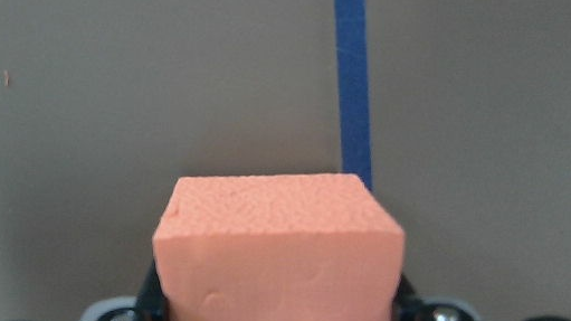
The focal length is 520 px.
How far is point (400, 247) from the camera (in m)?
0.119
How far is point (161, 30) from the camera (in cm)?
17.0
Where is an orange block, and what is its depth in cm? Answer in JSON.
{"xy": [279, 266], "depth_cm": 12.0}
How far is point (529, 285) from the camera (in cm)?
18.1
